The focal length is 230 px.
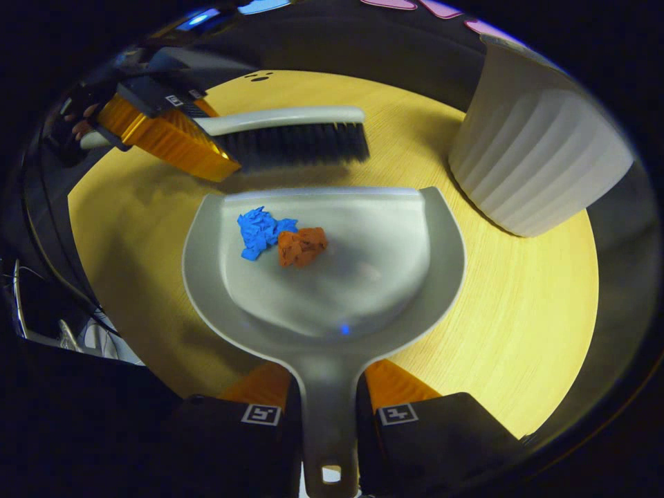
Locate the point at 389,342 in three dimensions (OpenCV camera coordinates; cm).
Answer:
(3.4, 6.3, 11.8)

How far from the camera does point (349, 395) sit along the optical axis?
0.276 ft

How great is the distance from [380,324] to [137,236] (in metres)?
0.29

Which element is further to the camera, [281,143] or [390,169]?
[390,169]

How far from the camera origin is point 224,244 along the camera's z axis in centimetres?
17.5

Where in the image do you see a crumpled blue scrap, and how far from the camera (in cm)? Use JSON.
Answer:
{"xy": [258, 231], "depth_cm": 17.5}

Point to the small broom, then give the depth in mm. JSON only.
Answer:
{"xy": [292, 135], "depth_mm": 142}

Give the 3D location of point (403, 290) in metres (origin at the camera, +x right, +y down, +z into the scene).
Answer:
(0.053, 0.035, 0.156)

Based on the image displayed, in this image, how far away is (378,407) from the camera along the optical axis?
0.07 m

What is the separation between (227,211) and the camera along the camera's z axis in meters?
0.18

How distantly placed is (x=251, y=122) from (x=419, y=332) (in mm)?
191

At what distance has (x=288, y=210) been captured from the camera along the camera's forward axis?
0.606 feet

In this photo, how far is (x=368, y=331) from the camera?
14.3cm

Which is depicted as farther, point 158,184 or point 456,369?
point 158,184

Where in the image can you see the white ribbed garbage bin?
(533,166)

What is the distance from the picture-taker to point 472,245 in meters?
0.20

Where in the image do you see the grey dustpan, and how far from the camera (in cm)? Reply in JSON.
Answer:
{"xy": [327, 304], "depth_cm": 15.6}

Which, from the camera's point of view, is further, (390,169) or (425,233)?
(390,169)

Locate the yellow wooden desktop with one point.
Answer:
[527,346]

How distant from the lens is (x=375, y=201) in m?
0.18

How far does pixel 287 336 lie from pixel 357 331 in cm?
4.9

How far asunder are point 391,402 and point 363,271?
0.11 m

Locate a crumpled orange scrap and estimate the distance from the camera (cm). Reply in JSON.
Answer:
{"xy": [301, 246], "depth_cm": 17.0}
